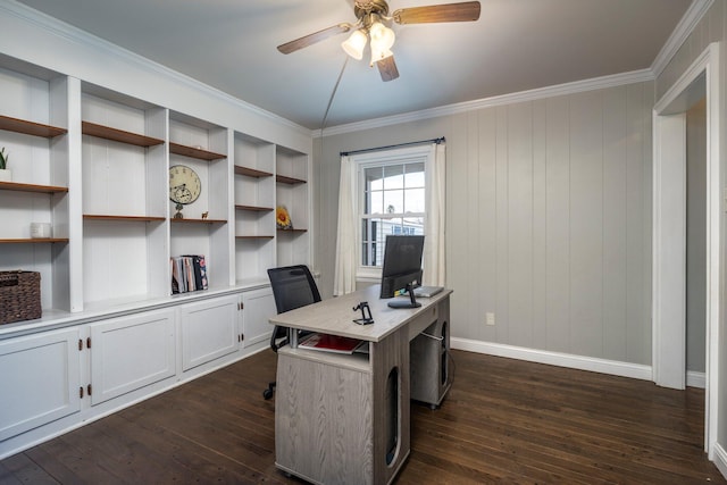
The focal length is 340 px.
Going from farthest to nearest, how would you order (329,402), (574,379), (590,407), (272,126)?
1. (272,126)
2. (574,379)
3. (590,407)
4. (329,402)

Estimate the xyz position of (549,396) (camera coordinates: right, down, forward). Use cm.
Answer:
(142, 118, 259)

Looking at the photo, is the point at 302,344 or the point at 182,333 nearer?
the point at 302,344

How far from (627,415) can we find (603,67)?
8.76ft

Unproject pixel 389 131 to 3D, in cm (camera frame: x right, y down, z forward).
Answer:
(30, -133, 405)

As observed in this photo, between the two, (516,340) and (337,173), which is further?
(337,173)

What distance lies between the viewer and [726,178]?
1.76m

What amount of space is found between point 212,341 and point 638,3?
3.97 metres

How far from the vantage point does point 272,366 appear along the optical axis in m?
3.24

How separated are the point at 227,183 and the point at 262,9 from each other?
1.70 metres

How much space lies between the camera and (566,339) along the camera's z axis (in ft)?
10.4

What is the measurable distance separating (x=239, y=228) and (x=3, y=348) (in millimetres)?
2241

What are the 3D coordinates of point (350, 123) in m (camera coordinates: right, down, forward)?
(-0.16, -1.48, 4.21)

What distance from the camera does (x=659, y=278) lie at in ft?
8.96

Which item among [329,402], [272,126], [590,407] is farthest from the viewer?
[272,126]

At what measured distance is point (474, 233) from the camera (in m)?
3.56

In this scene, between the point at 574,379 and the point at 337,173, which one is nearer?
the point at 574,379

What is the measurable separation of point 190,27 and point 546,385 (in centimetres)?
376

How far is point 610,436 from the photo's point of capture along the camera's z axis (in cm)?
207

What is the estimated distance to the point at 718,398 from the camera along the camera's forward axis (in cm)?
181

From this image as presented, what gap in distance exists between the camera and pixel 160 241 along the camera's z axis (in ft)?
9.40

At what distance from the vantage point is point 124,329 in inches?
95.8

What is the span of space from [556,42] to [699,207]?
1725mm
